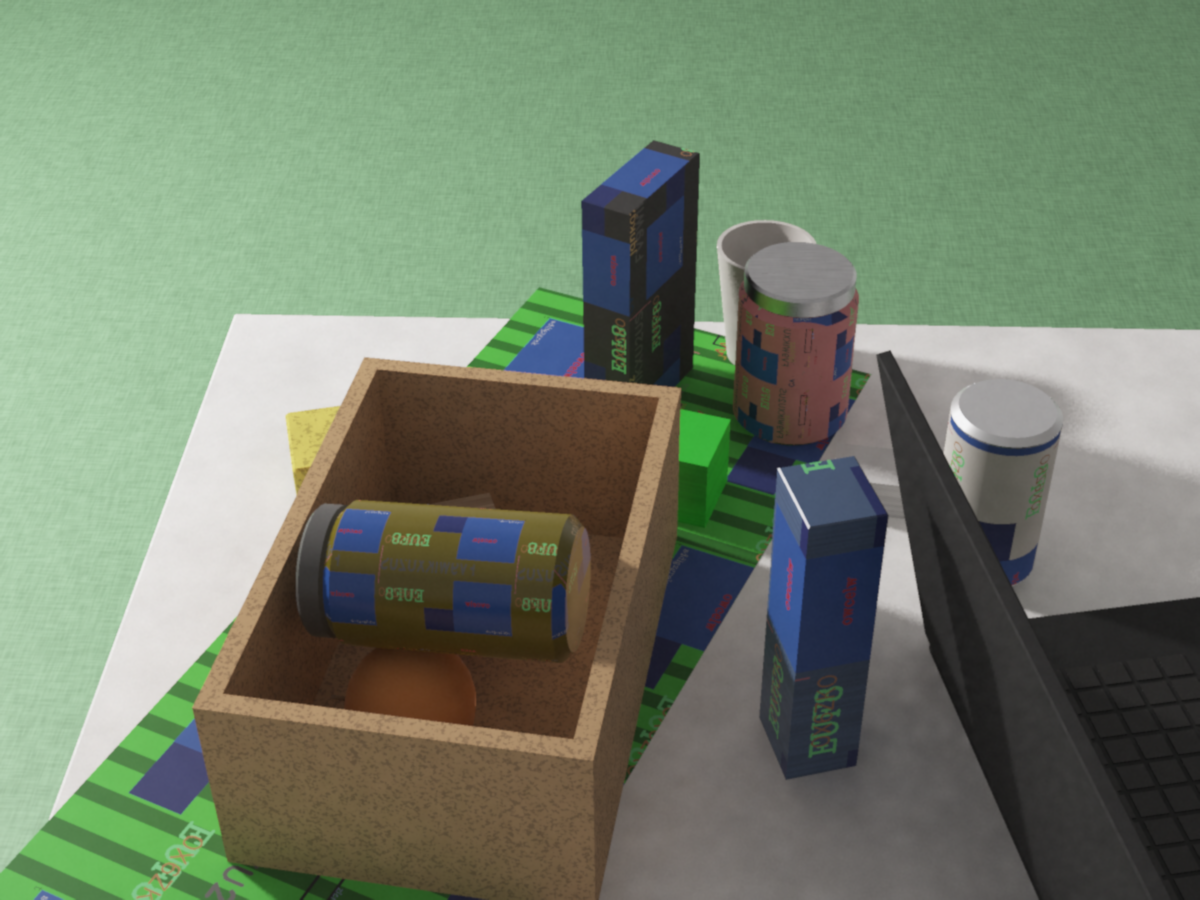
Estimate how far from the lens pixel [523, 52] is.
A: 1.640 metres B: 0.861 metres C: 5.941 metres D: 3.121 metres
D
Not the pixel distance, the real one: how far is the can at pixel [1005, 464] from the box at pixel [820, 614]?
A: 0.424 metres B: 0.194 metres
B
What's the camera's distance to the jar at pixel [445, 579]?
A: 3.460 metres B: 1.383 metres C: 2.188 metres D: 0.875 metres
D
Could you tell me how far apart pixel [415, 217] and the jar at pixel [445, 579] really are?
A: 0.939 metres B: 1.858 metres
B
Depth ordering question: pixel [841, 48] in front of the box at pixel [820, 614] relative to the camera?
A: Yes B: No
B
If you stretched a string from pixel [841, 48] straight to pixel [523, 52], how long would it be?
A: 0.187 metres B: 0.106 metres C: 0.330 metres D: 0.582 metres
D
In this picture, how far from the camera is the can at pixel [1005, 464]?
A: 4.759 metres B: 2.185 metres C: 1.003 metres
C
